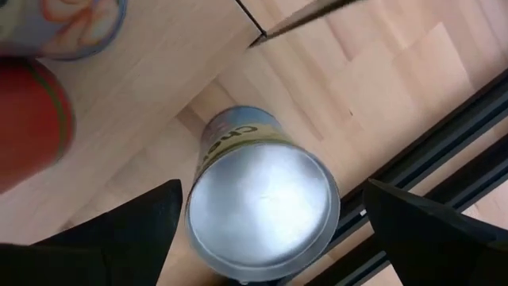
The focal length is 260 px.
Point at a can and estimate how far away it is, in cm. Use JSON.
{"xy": [263, 202], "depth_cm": 11.0}
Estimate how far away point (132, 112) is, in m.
0.141
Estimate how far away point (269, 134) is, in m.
0.118
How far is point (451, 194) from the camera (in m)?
0.223
